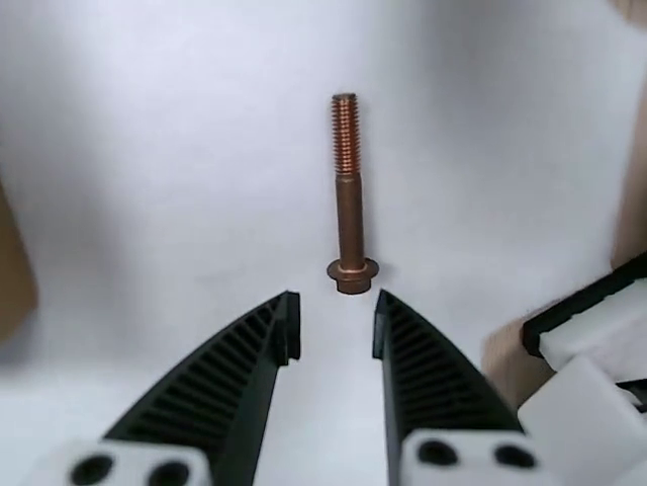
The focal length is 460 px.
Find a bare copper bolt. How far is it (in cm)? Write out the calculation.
Location: (350, 192)
Opposite edges: (352, 93), (352, 294)
Apparent span = 294 - 93 = 201 px
Physical span ≈ 7.4 cm
Distance from the camera = focal length × physical span / apparent span = 460 × 7.4 / 201 = 16.9 cm
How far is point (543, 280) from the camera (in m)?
0.197
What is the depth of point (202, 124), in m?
0.165
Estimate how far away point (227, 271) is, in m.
0.191
